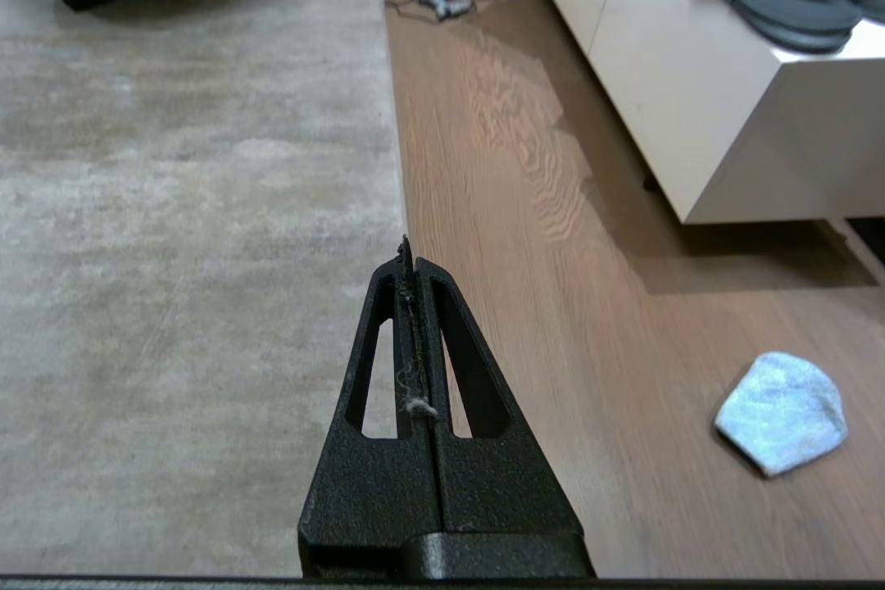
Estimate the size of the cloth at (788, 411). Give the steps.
Actual size ~ 17.0 cm
Edges: (746, 456), (825, 373)
Apparent size = sqrt((825 - 746)**2 + (456 - 373)**2) = 115 px
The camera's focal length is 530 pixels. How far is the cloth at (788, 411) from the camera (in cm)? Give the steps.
Depth = focal length * actual size / apparent size = 530 * 17.0 / 115 = 78.3 cm
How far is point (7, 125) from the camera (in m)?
1.265
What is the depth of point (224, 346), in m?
0.888
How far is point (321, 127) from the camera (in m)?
1.258
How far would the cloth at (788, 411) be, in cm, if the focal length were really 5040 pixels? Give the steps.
Depth = focal length * actual size / apparent size = 5040 * 17.0 / 115 = 745.0 cm
